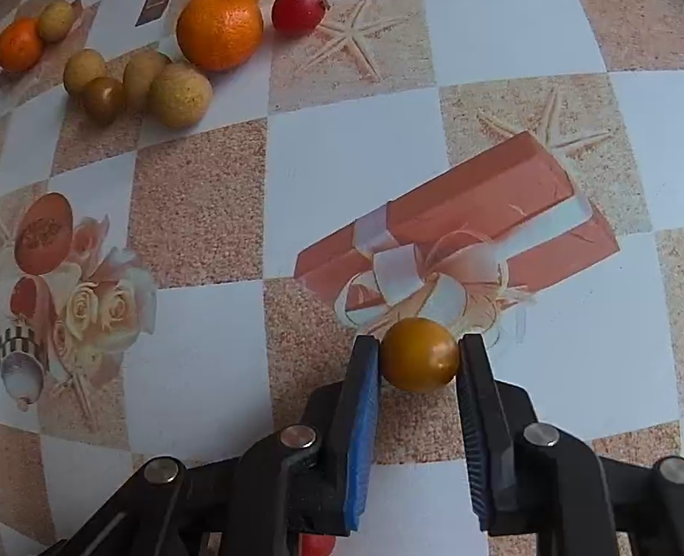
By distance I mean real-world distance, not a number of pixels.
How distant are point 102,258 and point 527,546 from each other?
0.193 metres

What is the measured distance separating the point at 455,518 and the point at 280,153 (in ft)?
0.452

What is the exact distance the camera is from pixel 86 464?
0.536 feet

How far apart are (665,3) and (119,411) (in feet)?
0.932

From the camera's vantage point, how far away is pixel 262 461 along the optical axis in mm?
72

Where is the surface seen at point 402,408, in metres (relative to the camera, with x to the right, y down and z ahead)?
(0.017, 0.040, 0.135)

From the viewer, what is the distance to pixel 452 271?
137 mm

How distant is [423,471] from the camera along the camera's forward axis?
13.0 centimetres

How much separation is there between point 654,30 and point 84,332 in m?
0.268

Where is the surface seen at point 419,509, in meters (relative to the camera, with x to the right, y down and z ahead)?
(0.021, 0.073, 0.128)

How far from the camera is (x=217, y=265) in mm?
159

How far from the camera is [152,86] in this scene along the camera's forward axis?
0.160 metres

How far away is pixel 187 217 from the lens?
0.550 ft

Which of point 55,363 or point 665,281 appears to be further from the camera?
point 55,363

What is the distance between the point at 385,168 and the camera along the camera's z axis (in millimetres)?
149

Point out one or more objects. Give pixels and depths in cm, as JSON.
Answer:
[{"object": "orange-brown cherry tomato", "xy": [419, 355], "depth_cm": 11.0}]

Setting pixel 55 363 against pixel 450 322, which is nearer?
pixel 450 322

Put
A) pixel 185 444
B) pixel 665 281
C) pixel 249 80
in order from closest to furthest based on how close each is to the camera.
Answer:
pixel 665 281 < pixel 185 444 < pixel 249 80
